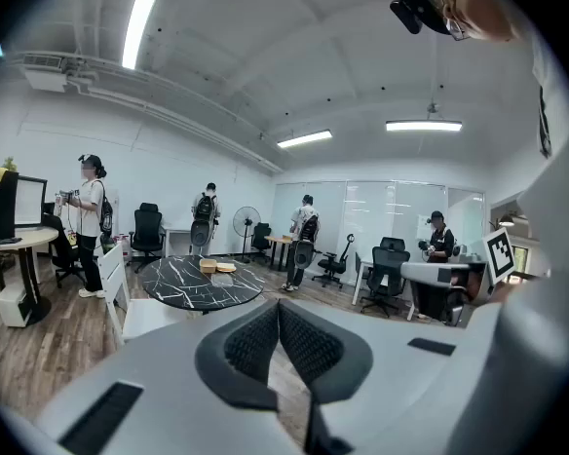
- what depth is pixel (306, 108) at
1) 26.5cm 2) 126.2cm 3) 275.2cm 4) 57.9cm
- 3)
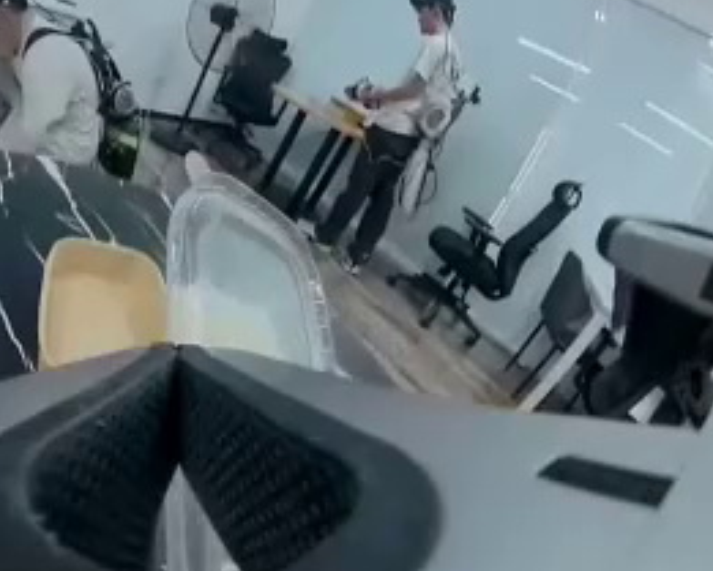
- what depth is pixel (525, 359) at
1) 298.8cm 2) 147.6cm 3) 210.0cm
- 1)
